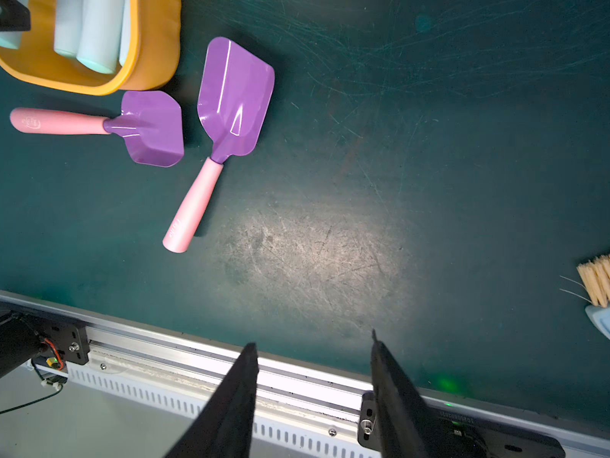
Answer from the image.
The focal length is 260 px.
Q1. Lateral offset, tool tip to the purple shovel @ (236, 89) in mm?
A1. For the purple shovel @ (236, 89): 69 mm left.

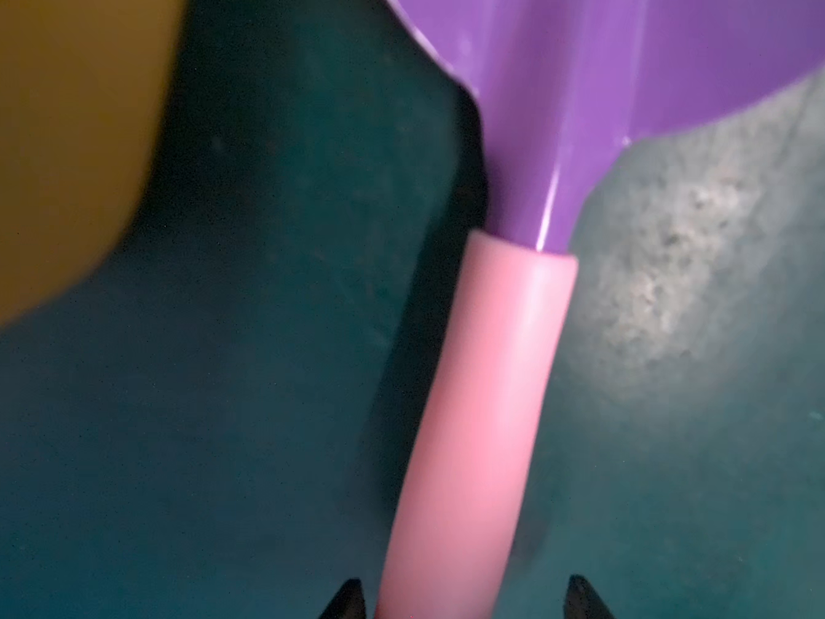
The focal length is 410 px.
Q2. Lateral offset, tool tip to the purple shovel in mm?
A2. For the purple shovel: 26 mm right.

